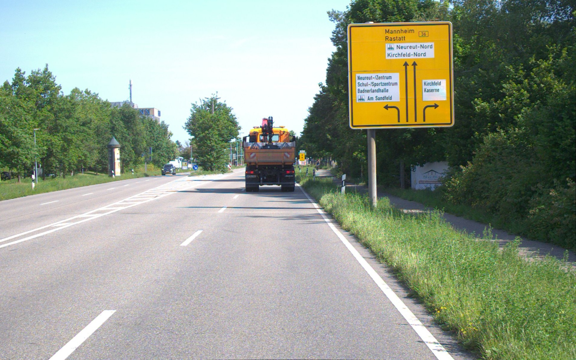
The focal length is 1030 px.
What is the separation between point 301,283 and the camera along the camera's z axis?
41.3ft

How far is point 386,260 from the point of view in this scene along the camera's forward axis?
1539 centimetres

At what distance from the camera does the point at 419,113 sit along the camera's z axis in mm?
31672

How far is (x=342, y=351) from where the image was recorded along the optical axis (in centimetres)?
816

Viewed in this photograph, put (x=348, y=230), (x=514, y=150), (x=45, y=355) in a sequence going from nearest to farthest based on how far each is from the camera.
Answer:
(x=45, y=355)
(x=348, y=230)
(x=514, y=150)

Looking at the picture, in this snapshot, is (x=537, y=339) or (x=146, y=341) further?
(x=146, y=341)

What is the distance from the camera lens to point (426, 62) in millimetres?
31622

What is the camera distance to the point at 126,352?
806 cm

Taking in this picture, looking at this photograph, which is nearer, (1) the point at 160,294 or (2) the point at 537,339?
(2) the point at 537,339

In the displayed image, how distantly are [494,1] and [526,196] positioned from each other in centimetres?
2134

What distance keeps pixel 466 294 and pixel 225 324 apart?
222cm

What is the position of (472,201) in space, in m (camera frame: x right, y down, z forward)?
(5.61, 0.76, 31.04)

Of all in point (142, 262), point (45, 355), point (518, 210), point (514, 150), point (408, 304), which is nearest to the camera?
point (45, 355)

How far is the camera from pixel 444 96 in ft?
104

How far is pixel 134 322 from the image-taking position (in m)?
9.45

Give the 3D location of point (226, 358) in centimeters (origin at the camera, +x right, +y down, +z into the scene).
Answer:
(-46, 139, 791)

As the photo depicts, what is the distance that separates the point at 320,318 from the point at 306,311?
43cm

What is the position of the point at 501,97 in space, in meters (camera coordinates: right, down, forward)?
(7.42, -2.71, 35.39)

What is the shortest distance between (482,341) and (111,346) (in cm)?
295

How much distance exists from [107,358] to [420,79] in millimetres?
24865

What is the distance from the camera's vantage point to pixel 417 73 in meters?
31.6

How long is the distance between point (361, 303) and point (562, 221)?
981 cm
